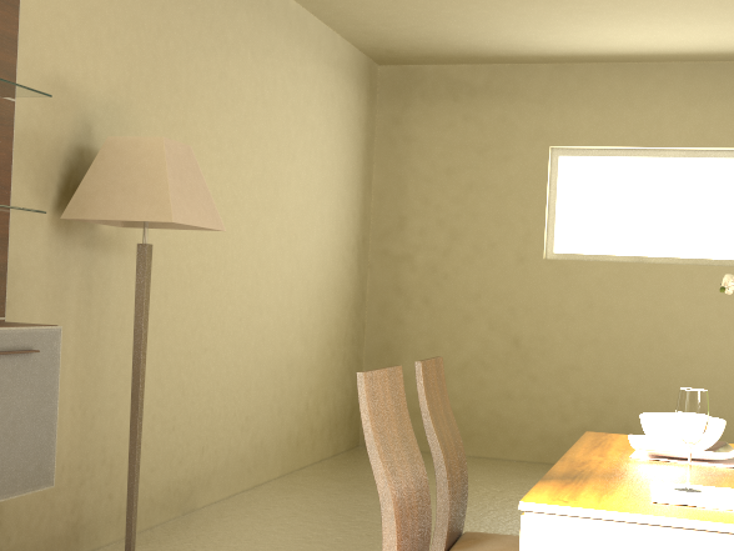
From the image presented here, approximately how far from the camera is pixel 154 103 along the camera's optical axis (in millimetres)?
5241

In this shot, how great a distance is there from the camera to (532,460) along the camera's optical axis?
8293mm

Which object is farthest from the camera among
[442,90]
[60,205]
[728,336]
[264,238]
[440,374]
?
[442,90]

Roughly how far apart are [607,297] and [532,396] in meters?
0.92

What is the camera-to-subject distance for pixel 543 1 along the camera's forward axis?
6665 millimetres

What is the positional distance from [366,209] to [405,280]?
628 millimetres

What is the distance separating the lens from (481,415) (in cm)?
842

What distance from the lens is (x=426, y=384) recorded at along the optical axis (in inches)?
127

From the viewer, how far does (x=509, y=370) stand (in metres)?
8.36

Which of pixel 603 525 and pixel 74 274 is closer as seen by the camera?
pixel 603 525

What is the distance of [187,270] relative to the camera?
18.6 feet

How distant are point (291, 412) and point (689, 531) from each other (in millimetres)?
5144

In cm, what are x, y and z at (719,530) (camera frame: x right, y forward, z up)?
(69, 217, -50)

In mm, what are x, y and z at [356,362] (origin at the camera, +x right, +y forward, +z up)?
(-82, 8520, -675)

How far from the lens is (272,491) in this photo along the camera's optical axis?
21.5 feet

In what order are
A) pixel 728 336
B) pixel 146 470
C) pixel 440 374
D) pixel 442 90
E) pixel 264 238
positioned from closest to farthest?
1. pixel 440 374
2. pixel 146 470
3. pixel 264 238
4. pixel 728 336
5. pixel 442 90

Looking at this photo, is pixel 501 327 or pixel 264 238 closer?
pixel 264 238

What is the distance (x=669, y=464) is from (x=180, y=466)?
3265mm

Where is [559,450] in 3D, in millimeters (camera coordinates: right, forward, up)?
(1439, 8235, -1305)

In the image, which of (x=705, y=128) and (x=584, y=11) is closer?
(x=584, y=11)

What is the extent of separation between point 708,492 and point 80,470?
3.02 meters

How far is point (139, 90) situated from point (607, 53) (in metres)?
4.00

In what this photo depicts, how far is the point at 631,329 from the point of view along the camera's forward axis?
8.12m
